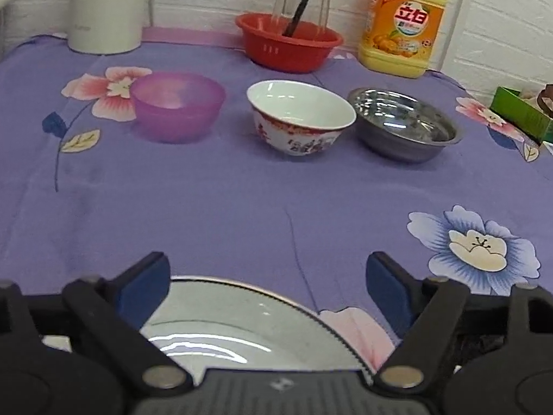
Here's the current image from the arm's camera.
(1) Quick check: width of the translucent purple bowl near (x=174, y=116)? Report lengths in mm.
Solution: About 84 millimeters, judging by the image.
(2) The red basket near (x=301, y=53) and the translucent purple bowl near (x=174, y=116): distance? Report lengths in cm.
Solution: Just about 30.7 centimeters.
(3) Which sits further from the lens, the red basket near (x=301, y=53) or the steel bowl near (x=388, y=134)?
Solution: Farther: the red basket
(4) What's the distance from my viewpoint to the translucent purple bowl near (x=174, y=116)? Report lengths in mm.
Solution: 366 millimeters, roughly.
